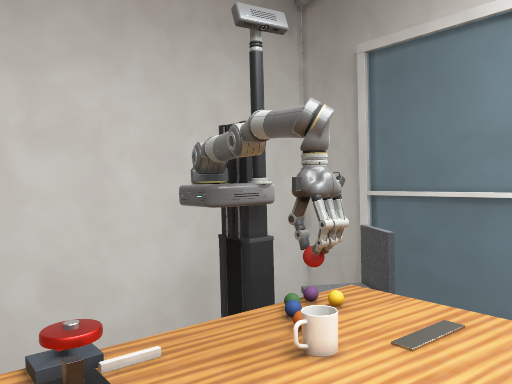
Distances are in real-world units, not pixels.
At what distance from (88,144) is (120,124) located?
0.814 feet

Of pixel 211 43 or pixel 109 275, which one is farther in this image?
pixel 211 43

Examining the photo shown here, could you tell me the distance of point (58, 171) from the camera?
8.757 feet

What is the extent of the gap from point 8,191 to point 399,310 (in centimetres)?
219.6

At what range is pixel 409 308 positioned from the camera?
134.9 cm

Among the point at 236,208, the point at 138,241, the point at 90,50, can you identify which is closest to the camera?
the point at 236,208

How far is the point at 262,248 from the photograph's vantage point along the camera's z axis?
5.767 feet

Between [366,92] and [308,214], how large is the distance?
116.7 cm

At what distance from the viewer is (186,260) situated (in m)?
3.203

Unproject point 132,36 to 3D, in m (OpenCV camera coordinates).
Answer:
(-0.813, -1.024, 2.940)

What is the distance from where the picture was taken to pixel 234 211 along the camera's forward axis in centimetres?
180.0

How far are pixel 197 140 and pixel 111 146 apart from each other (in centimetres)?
63.7

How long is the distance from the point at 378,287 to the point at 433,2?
73.35 inches

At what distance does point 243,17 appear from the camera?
5.116 ft

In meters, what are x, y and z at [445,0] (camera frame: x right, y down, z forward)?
(1.203, -1.215, 2.833)

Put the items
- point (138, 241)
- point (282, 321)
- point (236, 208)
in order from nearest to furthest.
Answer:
point (282, 321)
point (236, 208)
point (138, 241)

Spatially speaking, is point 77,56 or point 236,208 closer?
point 236,208

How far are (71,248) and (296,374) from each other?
2165mm

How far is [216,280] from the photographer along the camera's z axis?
11.027 ft

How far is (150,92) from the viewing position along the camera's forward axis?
3021 mm

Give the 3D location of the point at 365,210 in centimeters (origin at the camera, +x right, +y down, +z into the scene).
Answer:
(81.6, 13.8, 332.4)

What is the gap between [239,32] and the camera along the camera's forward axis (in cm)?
346.5

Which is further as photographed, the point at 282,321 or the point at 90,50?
the point at 90,50
